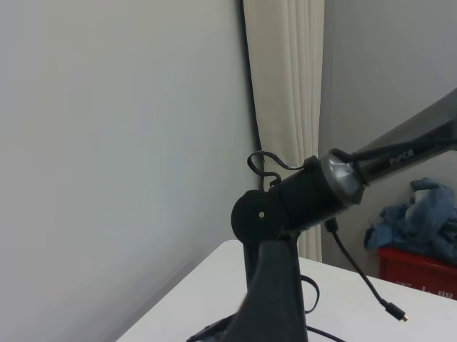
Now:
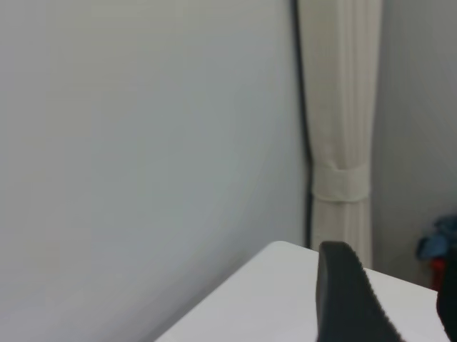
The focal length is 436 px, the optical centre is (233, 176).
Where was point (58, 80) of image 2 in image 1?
out of view
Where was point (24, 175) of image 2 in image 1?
out of view
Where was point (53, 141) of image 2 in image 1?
out of view
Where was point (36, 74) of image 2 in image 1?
out of view
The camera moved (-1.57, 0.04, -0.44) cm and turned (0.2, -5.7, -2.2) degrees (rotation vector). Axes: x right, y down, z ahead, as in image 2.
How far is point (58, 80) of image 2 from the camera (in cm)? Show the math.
Match in image 1: out of view, so can't triangulate
Depth ≈ 58.5 cm
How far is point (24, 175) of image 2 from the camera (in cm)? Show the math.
Match in image 1: out of view, so can't triangulate
Depth ≈ 57.4 cm
